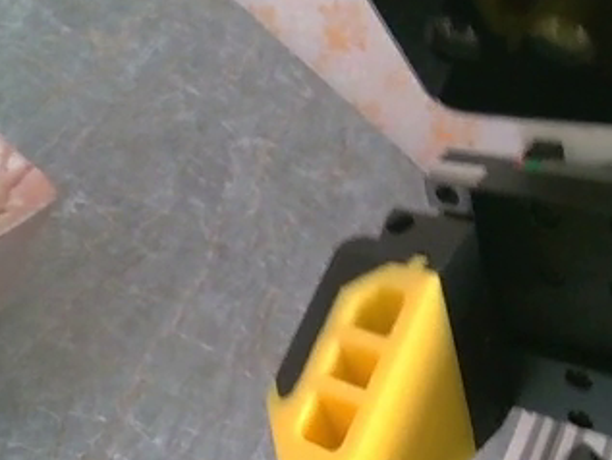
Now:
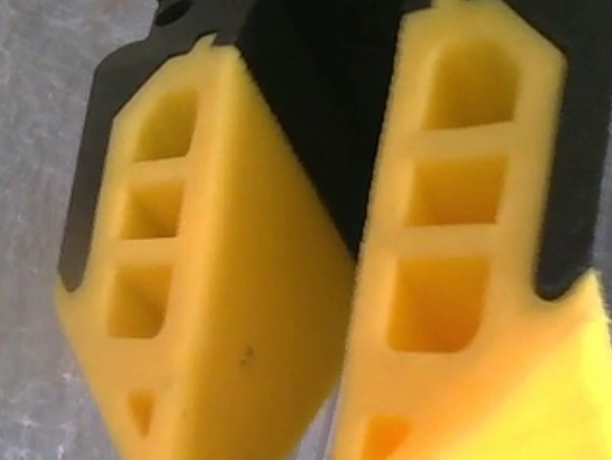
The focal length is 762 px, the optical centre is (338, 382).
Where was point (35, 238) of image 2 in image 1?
[252, 346]
